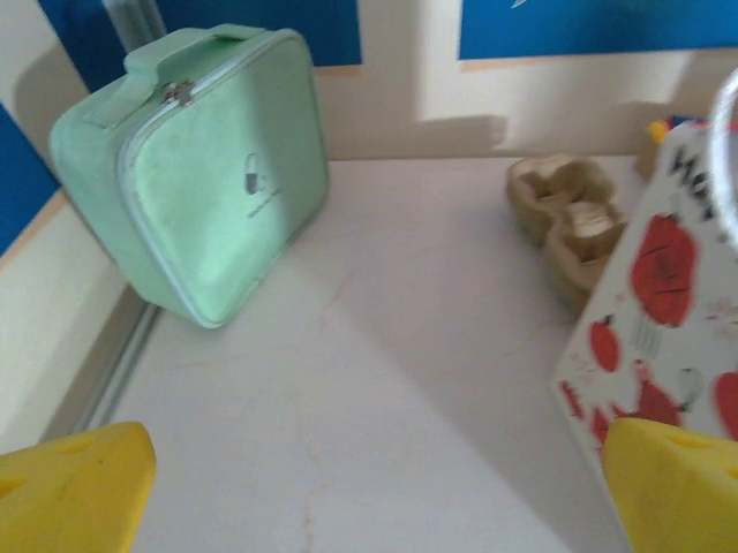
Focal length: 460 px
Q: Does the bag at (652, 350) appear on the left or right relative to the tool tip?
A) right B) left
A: A
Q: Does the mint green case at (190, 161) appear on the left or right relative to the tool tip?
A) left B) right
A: A
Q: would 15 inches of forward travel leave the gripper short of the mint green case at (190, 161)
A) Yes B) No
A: B
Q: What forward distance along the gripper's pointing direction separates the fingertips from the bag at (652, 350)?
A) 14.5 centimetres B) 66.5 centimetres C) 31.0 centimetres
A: A
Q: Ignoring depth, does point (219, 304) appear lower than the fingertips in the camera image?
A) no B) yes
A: A
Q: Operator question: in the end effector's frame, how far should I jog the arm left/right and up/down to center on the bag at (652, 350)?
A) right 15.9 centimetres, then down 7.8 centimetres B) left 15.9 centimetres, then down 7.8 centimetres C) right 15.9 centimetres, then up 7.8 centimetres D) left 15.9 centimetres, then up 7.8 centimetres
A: A
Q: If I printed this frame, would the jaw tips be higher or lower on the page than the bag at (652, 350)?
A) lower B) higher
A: A
